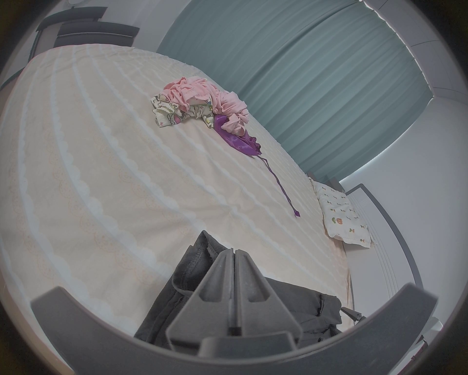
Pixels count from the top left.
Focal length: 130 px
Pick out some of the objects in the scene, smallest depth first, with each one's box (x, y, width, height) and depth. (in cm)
1. white floral cloth: [151, 94, 63, 34]; 23.9 cm
2. pink cloth: [161, 76, 88, 60]; 25.5 cm
3. purple drawstring bag: [214, 115, 86, 102]; 43.8 cm
4. white patterned pillow: [310, 179, 61, 69]; 64.8 cm

